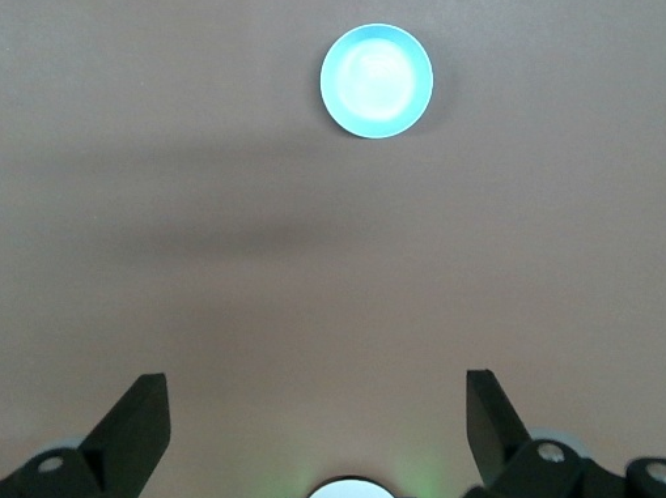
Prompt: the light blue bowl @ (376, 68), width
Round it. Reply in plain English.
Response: The physical width of the light blue bowl @ (376, 68) comes out to 0.12 m.

